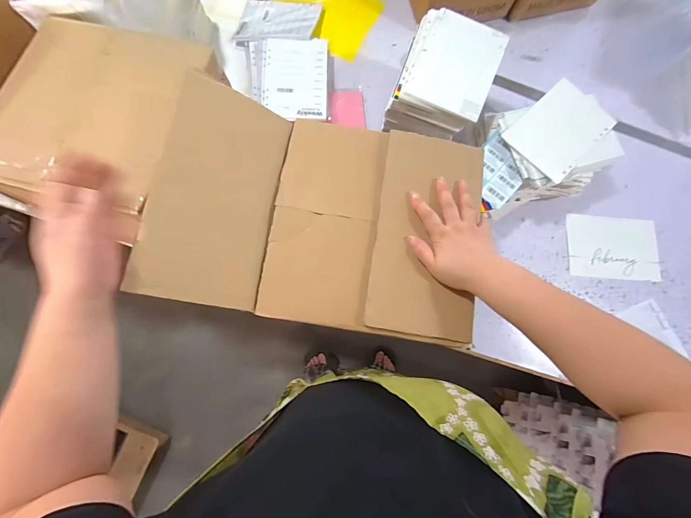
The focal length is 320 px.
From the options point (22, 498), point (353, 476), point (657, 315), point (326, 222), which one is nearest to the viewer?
point (353, 476)

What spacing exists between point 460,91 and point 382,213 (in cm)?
31.9

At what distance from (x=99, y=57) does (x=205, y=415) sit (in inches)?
59.99

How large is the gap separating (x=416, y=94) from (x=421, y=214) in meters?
0.276

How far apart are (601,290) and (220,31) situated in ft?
3.767

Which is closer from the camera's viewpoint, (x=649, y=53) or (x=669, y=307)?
(x=669, y=307)

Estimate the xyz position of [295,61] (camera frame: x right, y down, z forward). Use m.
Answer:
(-0.118, -0.470, 0.755)

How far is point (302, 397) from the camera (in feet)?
1.074

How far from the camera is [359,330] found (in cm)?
43.1

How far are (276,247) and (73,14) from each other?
22.00 inches

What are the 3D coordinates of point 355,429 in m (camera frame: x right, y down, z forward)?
(0.008, 0.148, 0.275)

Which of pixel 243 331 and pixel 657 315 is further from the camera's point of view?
pixel 243 331

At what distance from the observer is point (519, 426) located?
115.5 cm

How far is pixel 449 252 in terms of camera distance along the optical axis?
0.423 meters

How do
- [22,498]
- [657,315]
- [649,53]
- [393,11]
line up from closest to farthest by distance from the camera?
[22,498] < [657,315] < [393,11] < [649,53]

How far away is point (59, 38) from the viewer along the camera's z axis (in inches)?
20.86

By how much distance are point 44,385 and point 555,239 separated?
3.003 feet

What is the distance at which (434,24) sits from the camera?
2.044ft

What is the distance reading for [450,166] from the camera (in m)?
0.480

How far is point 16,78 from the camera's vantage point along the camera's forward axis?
51.7cm

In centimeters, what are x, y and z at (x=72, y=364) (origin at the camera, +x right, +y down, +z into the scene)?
(-27.7, 10.7, 32.2)

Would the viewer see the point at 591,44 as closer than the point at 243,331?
Yes

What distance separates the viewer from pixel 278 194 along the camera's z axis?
0.461 m
